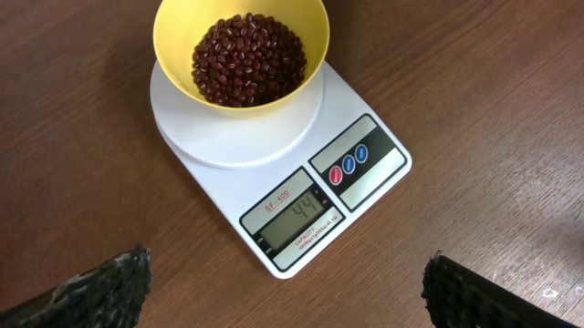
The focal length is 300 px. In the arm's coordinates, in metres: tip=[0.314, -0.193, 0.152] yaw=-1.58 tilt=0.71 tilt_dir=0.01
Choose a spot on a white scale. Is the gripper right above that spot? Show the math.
White scale: pixel (293, 169)
Going straight down, the gripper lands at: (294, 252)
Gap right in the image ≈ -0.002 m
Gap up in the image ≈ 0.066 m
Image right, in the arm's axes = (cos(yaw), sin(yaw)) = (cos(-1.58), sin(-1.58)) = (-0.009, -1.000)
Image up, in the arm's axes = (-sin(yaw), cos(yaw)) = (1.000, -0.009)
Move = gap right × image right + gap up × image up = -0.002 × (-0.009, -1.000) + 0.066 × (1.000, -0.009) = (0.066, 0.001) m
Goal = tip + move = (0.314, -0.193) + (0.066, 0.001) = (0.380, -0.192) m
Length of the move = √(0.066² + 0.001²) = 0.066 m
Lined up (within 0.02 m)? 0.066 ≥ 0.02, so no
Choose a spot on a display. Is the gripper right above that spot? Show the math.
Display: pixel (298, 214)
Going straight down, the gripper lands at: (294, 252)
Gap right in the image ≈ 0.003 m
Gap up in the image ≈ 0.030 m
Image right, in the arm's axes = (cos(yaw), sin(yaw)) = (cos(-1.58), sin(-1.58)) = (-0.009, -1.000)
Image up, in the arm's axes = (-sin(yaw), cos(yaw)) = (1.000, -0.009)
Move = gap right × image right + gap up × image up = 0.003 × (-0.009, -1.000) + 0.030 × (1.000, -0.009) = (0.030, -0.003) m
Goal = tip + move = (0.314, -0.193) + (0.030, -0.003) = (0.344, -0.196) m
Length of the move = √(0.030² + (-0.003)²) = 0.030 m
Lined up (within 0.02 m)? 0.030 ≥ 0.02, so no
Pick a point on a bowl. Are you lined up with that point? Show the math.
Bowl: pixel (185, 16)
Going straight down, the gripper lands at: (294, 252)
Gap right in the image ≈ -0.082 m
Gap up in the image ≈ 0.170 m
Image right, in the arm's axes = (cos(yaw), sin(yaw)) = (cos(-1.58), sin(-1.58)) = (-0.009, -1.000)
Image up, in the arm's axes = (-sin(yaw), cos(yaw)) = (1.000, -0.009)
Move = gap right × image right + gap up × image up = -0.082 × (-0.009, -1.000) + 0.170 × (1.000, -0.009) = (0.171, 0.080) m
Goal = tip + move = (0.314, -0.193) + (0.171, 0.080) = (0.485, -0.113) m
Length of the move = √(0.171² + 0.080²) = 0.189 m
Lined up (within 0.02 m)? 0.189 ≥ 0.02, so no
